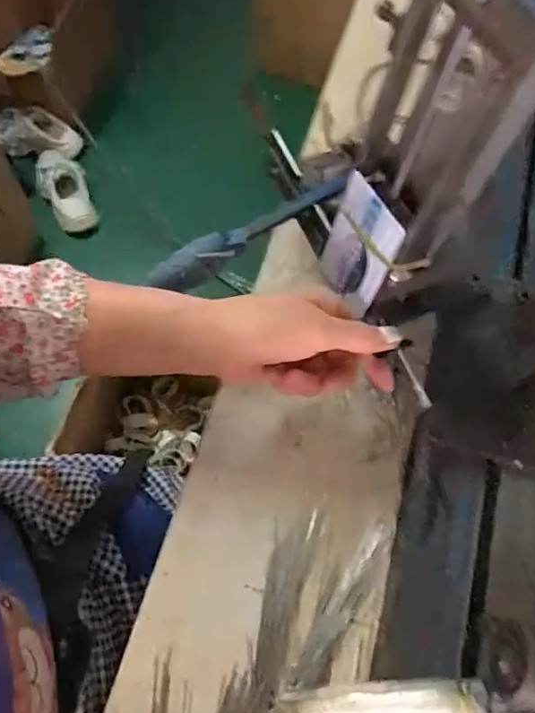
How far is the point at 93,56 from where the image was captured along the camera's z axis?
4.602ft

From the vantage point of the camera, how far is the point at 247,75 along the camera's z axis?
1413 millimetres

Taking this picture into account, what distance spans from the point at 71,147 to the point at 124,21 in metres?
0.347

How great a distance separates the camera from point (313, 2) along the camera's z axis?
1.277 metres

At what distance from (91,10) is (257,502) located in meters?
1.438

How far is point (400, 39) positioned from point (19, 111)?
1.332 meters

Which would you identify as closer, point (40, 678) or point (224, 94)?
point (40, 678)

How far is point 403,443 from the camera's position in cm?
41.4

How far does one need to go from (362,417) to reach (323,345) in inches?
4.21

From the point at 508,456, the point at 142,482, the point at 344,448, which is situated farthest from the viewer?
the point at 142,482

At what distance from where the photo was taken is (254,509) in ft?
1.285

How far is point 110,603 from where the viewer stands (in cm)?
39.8

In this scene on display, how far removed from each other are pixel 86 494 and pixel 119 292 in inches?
8.63

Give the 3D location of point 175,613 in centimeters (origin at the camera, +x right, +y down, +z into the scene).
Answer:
(-6.5, 18.0, 35.7)

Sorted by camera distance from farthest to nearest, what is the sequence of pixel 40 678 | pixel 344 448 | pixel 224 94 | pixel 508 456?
1. pixel 224 94
2. pixel 344 448
3. pixel 508 456
4. pixel 40 678

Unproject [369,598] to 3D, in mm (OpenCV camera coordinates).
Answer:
(72, 172, 369)

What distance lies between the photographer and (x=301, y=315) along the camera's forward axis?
1.089 feet

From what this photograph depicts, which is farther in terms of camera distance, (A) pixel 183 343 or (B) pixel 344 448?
(B) pixel 344 448

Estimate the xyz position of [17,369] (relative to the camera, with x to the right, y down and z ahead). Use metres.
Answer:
(-0.166, 0.009, 0.340)

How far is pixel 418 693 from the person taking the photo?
23.5 centimetres

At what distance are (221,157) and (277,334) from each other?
1242mm

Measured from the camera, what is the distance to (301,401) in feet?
1.380

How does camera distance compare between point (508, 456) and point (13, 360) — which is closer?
point (13, 360)
